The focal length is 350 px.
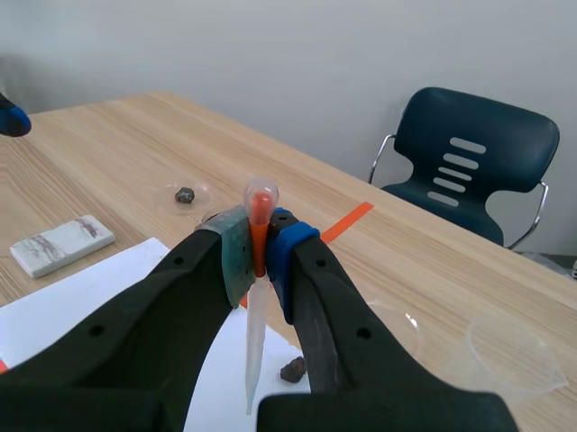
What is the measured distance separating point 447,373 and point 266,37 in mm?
1040

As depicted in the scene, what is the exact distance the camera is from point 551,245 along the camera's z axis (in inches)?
60.24

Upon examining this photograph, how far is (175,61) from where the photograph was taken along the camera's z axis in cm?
113.4

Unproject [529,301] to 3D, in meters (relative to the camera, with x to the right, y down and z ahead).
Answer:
(0.326, 0.121, 0.483)

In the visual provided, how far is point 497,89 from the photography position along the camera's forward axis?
1.092m

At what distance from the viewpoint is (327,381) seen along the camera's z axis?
0.227 ft

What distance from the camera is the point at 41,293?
0.390 metres

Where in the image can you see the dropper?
(254, 333)

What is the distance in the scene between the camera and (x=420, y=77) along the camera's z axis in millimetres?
1096

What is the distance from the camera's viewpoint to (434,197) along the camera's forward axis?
122.0 centimetres

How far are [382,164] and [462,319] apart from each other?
901 millimetres

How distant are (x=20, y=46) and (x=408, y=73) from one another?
1.252 meters

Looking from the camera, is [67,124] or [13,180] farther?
[67,124]

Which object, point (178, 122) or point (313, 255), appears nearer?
point (313, 255)

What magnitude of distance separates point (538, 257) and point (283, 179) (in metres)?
1.457

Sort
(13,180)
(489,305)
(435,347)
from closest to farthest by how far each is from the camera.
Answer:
1. (435,347)
2. (489,305)
3. (13,180)

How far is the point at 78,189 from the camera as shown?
0.554 m

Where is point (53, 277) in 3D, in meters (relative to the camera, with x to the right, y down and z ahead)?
(-0.283, 0.075, 0.410)
